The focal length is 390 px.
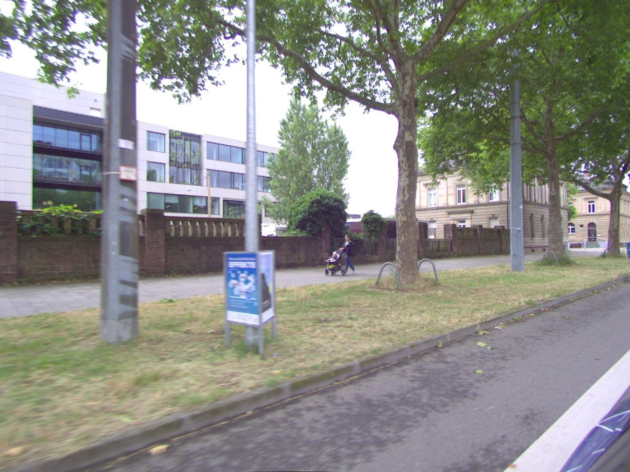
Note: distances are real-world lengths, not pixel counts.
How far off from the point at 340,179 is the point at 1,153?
34175 millimetres

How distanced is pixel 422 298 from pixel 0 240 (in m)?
12.3

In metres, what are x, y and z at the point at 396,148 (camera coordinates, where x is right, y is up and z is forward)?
(2.26, 2.36, 11.04)

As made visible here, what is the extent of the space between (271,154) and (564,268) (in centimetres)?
2652

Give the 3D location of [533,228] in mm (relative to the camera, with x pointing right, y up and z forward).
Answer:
(23315, 797, 43164)

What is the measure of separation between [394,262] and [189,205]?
46.6 metres

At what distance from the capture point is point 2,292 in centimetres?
996

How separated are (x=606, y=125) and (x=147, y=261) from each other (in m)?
25.6

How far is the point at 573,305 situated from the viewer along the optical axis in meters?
8.73

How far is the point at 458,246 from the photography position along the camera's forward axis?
3106cm

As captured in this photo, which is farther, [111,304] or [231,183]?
[231,183]

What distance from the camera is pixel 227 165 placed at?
184 feet

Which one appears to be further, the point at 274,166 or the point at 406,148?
the point at 274,166

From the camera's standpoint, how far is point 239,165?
2258 inches

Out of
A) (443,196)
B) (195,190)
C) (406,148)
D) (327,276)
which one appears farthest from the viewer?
(195,190)

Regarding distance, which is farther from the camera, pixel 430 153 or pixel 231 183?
pixel 231 183

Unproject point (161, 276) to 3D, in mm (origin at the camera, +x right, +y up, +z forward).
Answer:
(-5778, -1460, 14395)

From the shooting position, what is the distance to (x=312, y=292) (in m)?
9.81

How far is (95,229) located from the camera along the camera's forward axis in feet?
43.8

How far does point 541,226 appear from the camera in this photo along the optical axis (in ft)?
145

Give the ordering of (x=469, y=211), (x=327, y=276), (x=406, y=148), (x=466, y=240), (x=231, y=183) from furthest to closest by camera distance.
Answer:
(x=231, y=183) > (x=469, y=211) > (x=466, y=240) > (x=327, y=276) > (x=406, y=148)

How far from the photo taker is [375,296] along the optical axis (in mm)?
9171

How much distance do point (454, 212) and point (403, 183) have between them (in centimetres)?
3773
